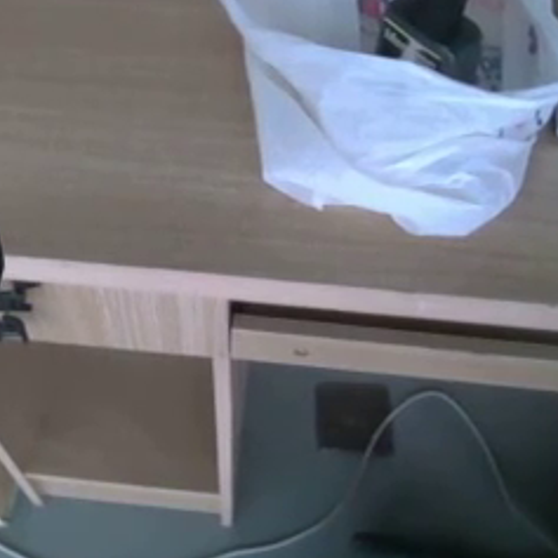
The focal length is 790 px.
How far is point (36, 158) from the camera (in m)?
0.536
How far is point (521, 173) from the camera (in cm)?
48.9
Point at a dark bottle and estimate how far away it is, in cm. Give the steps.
Location: (427, 34)
Endpoints: (393, 0), (474, 25)
Size in the image = √((474 - 393)² + (25 - 0)²) = 85 px
Real size ≈ 5.0 cm
Depth = focal length · real size / size in the image = 790 · 5.0 / 85 = 46.5 cm
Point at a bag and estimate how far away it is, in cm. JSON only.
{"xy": [392, 140], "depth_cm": 45.1}
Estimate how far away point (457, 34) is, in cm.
46.4
